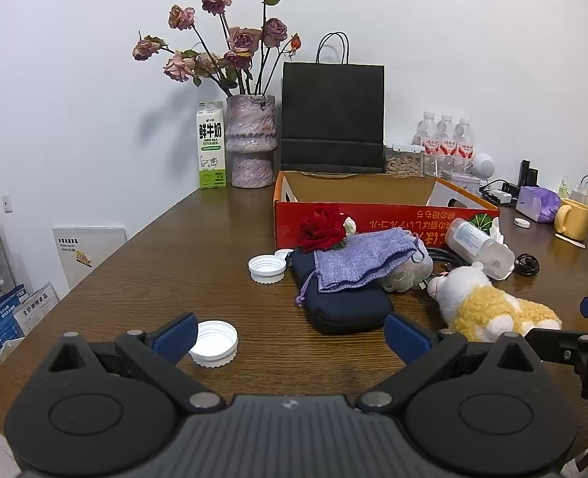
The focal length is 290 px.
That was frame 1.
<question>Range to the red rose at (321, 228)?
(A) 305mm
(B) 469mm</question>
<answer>A</answer>
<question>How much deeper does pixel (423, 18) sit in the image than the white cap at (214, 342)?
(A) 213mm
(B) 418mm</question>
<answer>B</answer>
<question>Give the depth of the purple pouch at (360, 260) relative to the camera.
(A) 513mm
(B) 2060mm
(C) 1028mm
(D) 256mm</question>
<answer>D</answer>
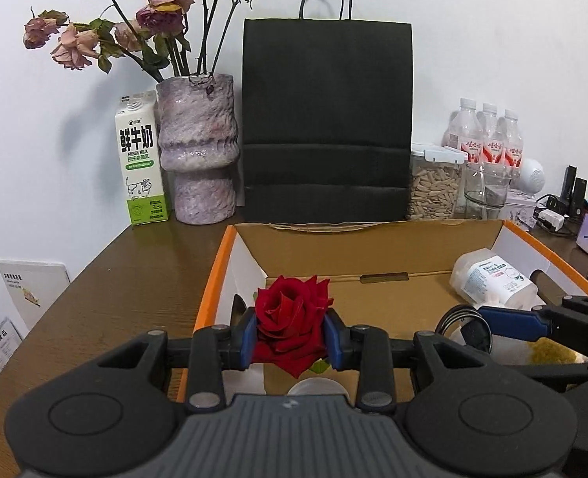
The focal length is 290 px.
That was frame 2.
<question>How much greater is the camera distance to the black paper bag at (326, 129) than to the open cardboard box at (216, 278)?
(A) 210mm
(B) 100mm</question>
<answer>A</answer>
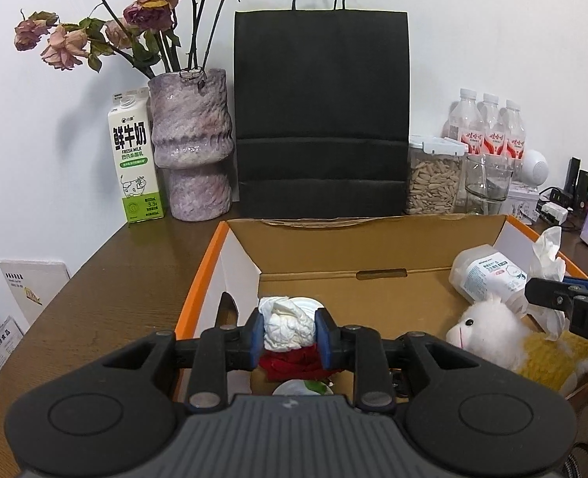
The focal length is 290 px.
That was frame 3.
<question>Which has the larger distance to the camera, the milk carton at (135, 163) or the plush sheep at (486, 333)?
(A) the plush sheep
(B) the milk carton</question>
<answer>B</answer>
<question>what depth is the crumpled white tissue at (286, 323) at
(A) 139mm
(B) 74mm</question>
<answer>A</answer>
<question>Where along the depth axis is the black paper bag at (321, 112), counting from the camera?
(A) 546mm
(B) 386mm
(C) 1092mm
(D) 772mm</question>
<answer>B</answer>
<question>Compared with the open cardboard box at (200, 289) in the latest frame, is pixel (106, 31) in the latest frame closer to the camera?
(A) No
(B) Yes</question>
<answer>A</answer>
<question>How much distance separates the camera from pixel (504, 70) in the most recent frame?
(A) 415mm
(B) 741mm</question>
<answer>A</answer>
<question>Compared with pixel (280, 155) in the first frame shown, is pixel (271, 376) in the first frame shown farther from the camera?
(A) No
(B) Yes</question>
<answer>A</answer>
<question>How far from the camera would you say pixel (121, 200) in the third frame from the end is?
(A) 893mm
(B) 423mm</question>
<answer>A</answer>
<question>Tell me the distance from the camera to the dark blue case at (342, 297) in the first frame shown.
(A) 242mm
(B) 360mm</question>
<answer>A</answer>
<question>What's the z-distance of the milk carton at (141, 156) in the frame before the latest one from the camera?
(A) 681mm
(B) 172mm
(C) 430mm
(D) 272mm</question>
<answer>C</answer>
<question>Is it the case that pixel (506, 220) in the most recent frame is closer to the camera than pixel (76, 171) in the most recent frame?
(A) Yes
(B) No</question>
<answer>A</answer>
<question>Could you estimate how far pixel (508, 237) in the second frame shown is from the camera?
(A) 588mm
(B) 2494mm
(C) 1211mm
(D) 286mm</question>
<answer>D</answer>
